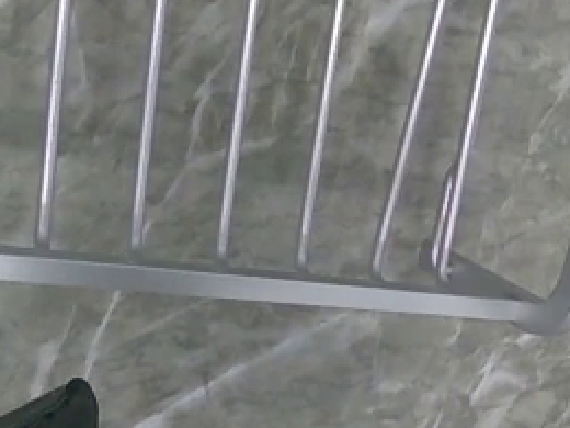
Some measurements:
### How far away does the point at (143, 148) sit from the point where this was shot in mm? Use a full sentence.
The distance between the lens and the point at (143, 148) is 258 millimeters.

### Which lies at the greater depth: the point at (101, 73) or the point at (509, 229)? Use a full sentence.
In terms of distance to the camera, between the point at (101, 73) and the point at (509, 229) the larger belongs to the point at (509, 229).

### What distance separates the point at (80, 319) from the camera in mm? Use a full sentence.
Along the camera's viewing axis, the point at (80, 319) is 279 millimeters out.

### Checking: how far is the point at (474, 80) from my camera right now in mm? Use a full sentence.
Along the camera's viewing axis, the point at (474, 80) is 281 millimeters out.

### Distance of the point at (292, 102) from the lens in mm? Use a full sentence.
The point at (292, 102) has a depth from the camera of 286 millimeters.

### What distance is the point at (452, 60) from the camera at in mm? Use a full sentence.
The estimated depth of the point at (452, 60) from the camera is 301 millimeters.

